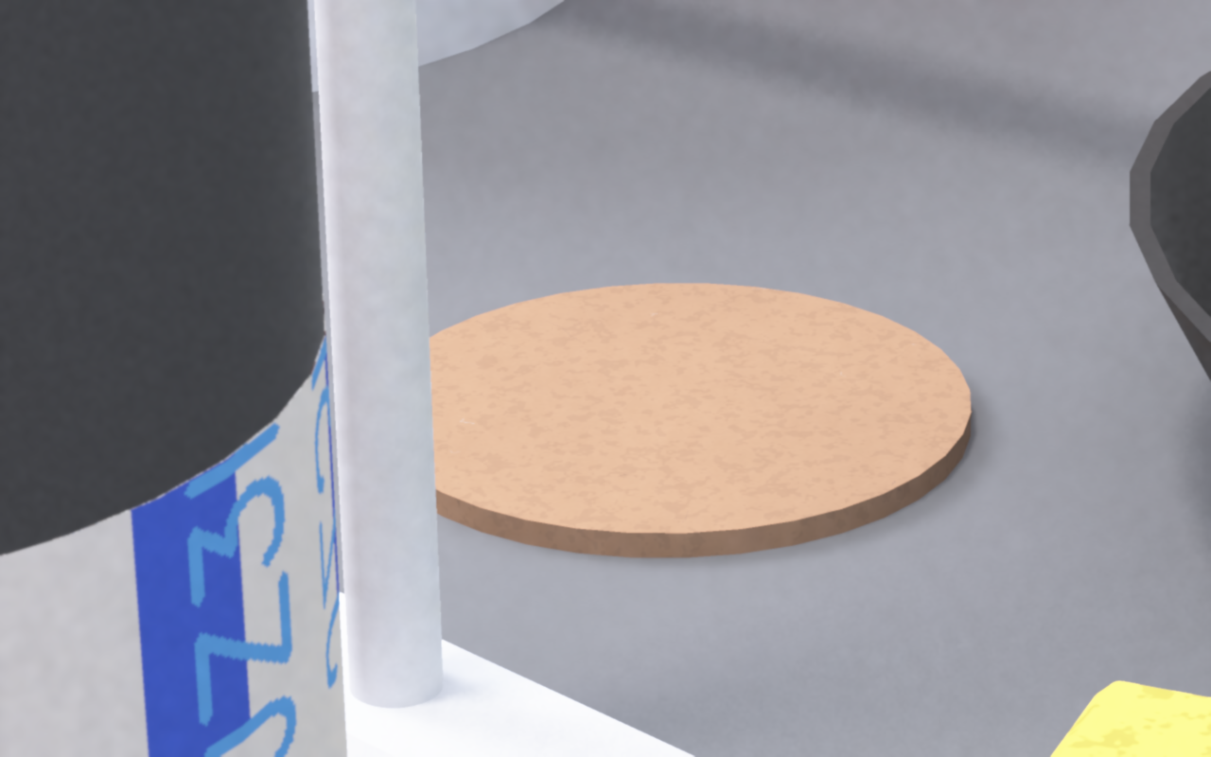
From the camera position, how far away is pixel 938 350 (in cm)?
71.1

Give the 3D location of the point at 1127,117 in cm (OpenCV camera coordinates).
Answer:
(9.3, -4.7, 81.2)

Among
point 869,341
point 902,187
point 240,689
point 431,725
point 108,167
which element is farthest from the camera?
point 902,187

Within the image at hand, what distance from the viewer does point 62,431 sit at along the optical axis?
312mm

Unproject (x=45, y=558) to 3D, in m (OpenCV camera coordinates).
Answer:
(-0.039, 0.012, 0.314)

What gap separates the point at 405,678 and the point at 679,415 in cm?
11.3

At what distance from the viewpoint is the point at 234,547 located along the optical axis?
0.328m

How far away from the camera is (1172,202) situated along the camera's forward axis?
0.670 meters

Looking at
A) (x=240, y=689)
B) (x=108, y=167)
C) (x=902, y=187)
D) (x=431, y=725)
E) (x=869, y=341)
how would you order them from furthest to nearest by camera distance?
(x=902, y=187) > (x=869, y=341) > (x=431, y=725) > (x=240, y=689) > (x=108, y=167)

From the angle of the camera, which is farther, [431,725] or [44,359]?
[431,725]

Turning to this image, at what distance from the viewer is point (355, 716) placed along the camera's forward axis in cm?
58.9

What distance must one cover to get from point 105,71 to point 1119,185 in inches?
19.41

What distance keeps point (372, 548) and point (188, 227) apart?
0.268 m

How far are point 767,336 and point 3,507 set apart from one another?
0.412 m

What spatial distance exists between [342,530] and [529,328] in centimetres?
14.1

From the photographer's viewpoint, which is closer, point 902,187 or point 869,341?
point 869,341

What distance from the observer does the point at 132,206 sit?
0.310 meters

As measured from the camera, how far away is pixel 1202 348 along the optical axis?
0.623m

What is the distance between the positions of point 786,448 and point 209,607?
356 mm

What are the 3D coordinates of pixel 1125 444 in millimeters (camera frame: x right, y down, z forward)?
(79, 10, 688)

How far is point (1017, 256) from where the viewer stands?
755 mm

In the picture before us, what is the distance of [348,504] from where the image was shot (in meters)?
0.581

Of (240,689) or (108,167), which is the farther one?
(240,689)
